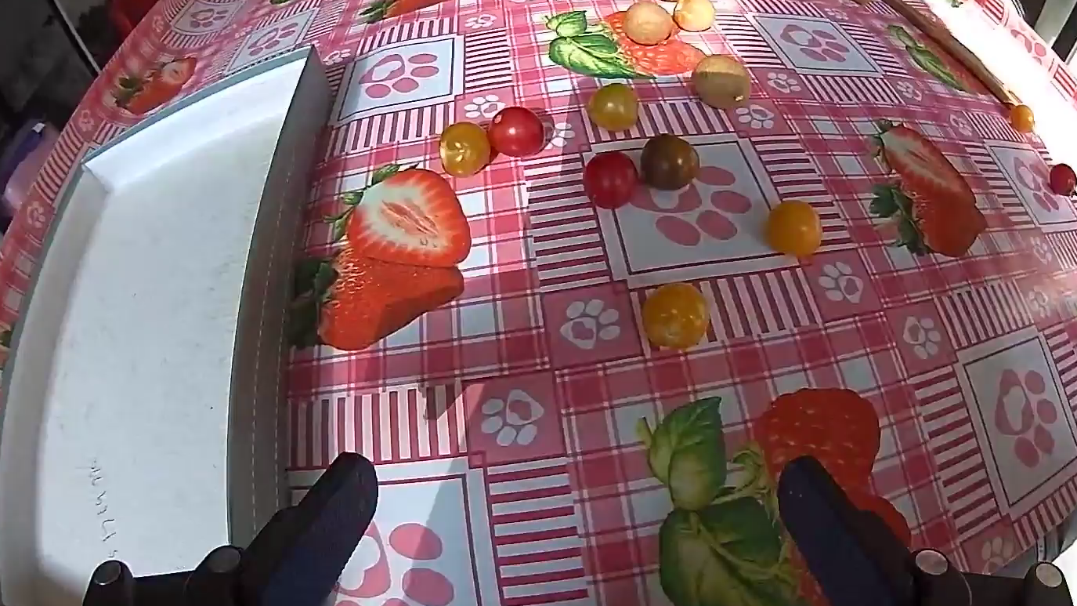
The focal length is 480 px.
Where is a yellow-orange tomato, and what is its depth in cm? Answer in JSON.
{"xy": [677, 314], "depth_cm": 14.3}
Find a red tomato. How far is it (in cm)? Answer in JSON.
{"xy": [611, 176], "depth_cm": 16.9}
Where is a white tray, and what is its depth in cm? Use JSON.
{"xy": [176, 251], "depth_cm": 18.1}
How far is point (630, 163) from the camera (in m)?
0.17
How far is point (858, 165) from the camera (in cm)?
19.3
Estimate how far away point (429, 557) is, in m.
0.13
